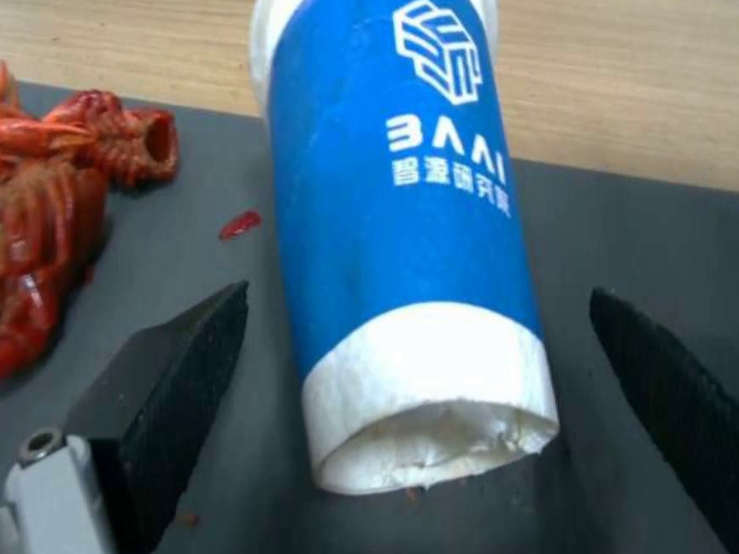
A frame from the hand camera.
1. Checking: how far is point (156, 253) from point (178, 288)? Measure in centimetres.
That's roughly 2.0 cm.
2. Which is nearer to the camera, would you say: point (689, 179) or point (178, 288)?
Point (178, 288) sits closer.
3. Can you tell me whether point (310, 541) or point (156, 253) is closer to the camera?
The closer one is point (310, 541).
